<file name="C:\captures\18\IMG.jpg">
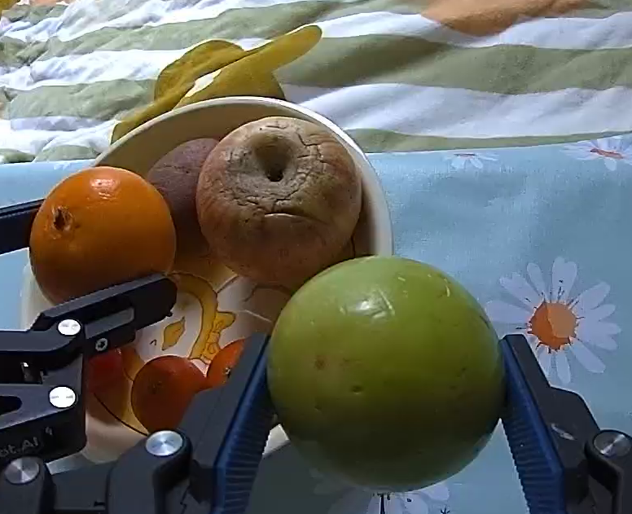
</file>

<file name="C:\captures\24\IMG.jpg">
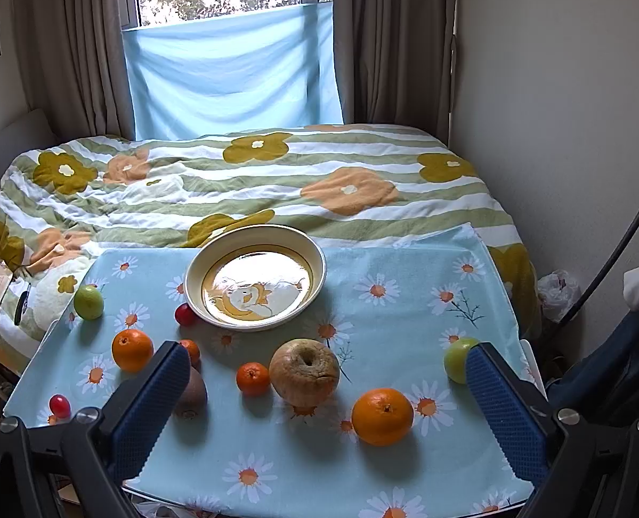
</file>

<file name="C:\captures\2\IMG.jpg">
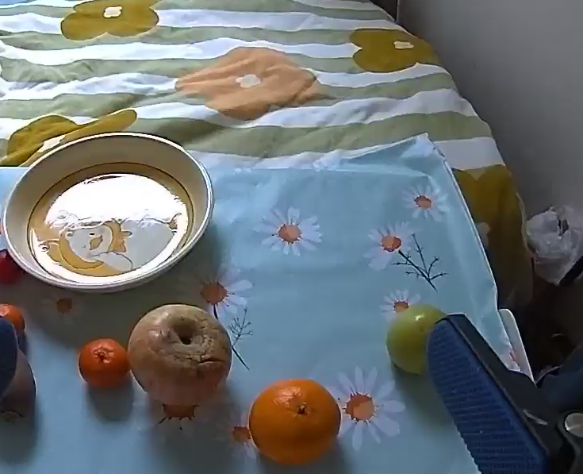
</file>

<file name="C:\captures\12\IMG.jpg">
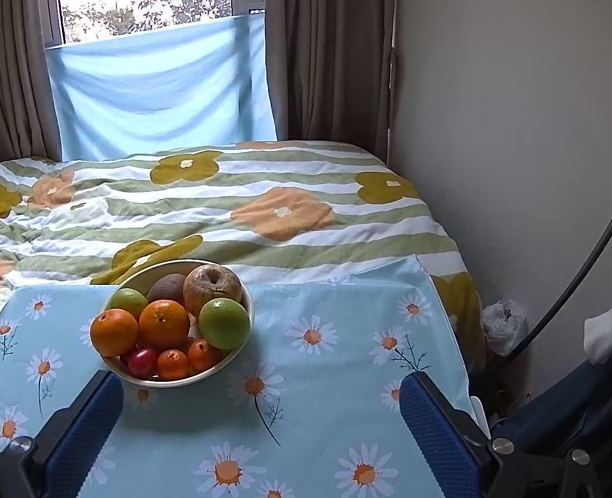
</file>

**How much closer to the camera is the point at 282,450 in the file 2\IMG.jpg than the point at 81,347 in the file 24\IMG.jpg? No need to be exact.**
0.09 meters

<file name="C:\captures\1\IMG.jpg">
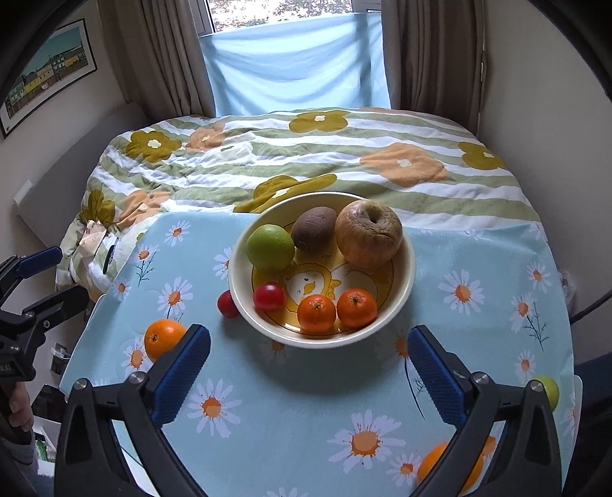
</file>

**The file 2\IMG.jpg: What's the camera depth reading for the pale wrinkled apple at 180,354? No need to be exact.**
0.30 meters

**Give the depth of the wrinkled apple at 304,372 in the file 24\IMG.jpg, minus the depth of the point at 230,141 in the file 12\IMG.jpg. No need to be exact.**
-1.30 meters

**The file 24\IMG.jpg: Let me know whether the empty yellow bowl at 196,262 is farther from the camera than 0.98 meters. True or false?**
false

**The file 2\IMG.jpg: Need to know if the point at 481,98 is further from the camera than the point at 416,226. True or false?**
true

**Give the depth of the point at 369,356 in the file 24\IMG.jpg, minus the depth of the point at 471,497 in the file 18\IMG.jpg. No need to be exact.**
0.20 meters

